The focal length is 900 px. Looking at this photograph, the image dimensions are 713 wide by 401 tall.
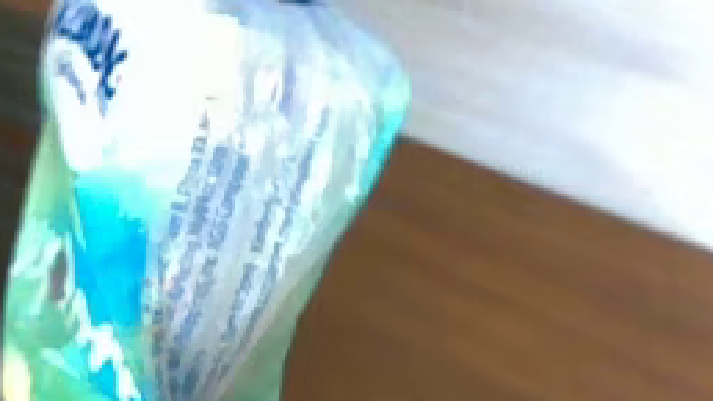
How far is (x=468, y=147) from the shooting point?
2.090 feet

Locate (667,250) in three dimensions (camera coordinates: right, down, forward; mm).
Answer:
(197, 31, 630)

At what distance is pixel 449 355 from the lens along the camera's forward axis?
0.562 metres

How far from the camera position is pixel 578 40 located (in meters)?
0.534

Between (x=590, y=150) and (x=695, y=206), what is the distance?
6.9 centimetres

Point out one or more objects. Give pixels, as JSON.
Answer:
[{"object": "pouch", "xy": [205, 211]}]

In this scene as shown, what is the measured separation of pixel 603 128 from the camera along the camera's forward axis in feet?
1.888

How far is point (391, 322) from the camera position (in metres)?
0.572

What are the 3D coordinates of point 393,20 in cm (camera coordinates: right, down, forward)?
(2.2, -11.4, 57.5)

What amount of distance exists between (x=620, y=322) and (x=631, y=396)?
0.164 ft

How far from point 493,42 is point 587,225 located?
0.497 feet

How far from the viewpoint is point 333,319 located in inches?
22.36

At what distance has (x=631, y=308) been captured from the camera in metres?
0.600

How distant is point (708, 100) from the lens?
0.532 m

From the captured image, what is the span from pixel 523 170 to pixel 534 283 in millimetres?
78
